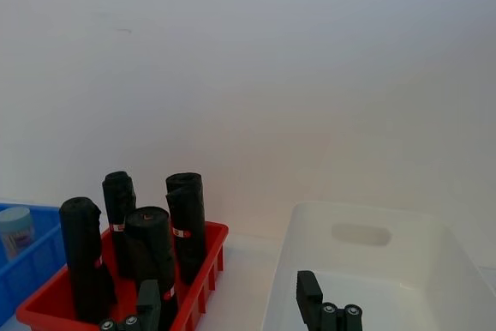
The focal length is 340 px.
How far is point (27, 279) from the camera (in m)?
0.458
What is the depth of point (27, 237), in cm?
52.6
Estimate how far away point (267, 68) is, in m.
0.508
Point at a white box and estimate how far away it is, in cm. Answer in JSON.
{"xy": [396, 263], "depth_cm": 47.0}
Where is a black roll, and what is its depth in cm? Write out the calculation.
Pixel: (93, 291)
Edge pixels: (67, 263), (101, 258)
Size in pixels = √((101 − 67)² + (263 − 258)²) = 34 px
Physical size ≈ 3.7 cm
Distance = focal length × physical size ÷ size in pixels = 340 × 3.7 ÷ 34 = 37.0 cm
